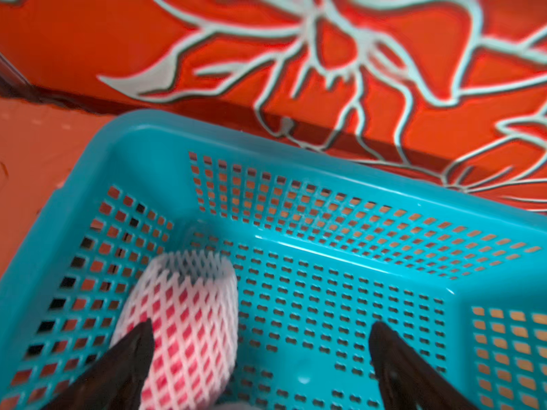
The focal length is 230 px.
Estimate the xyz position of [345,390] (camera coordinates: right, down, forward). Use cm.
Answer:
(5.9, 14.5, 20.0)

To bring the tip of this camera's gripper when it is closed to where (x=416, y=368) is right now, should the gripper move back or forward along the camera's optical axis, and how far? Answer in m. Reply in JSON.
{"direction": "back", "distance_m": 0.026}

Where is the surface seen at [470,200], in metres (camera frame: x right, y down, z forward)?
(0.121, -0.003, 0.148)

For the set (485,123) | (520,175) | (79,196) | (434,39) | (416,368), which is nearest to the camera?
(416,368)

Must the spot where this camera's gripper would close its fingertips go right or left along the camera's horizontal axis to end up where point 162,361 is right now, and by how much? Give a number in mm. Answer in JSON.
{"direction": "left", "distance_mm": 58}

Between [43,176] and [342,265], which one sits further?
[342,265]

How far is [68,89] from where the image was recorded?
22.1 centimetres

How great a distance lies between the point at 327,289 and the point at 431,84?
0.176 m

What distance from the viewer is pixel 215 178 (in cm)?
16.7

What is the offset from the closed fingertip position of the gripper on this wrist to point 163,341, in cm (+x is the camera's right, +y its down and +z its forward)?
(-5.8, 2.4, 3.1)

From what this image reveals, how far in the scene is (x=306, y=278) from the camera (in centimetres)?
22.1

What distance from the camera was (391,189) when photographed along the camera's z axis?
0.144 m

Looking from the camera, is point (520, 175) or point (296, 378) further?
point (520, 175)

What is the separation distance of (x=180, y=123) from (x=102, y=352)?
6.05 inches

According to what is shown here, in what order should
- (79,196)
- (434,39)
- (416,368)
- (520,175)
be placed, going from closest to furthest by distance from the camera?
(416,368)
(79,196)
(434,39)
(520,175)

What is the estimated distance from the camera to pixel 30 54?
0.625 feet

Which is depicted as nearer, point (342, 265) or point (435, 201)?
point (435, 201)

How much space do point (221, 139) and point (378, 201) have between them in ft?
0.351

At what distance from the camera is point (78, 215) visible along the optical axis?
0.395 feet

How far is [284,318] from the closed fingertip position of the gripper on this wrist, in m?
0.122

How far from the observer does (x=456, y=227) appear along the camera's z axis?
16.2cm

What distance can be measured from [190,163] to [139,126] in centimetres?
3.7

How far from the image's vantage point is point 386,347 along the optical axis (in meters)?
0.084

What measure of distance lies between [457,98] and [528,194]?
179 mm

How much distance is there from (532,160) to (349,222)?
0.188 m

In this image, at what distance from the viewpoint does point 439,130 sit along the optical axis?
8.13 inches

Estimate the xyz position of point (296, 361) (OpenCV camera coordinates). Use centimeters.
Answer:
(1.9, 12.5, 20.1)
